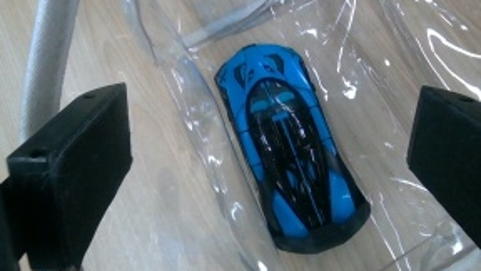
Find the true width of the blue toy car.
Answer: 2.4 inches
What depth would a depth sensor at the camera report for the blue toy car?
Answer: 9.5 inches
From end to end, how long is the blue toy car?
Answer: 5.9 inches
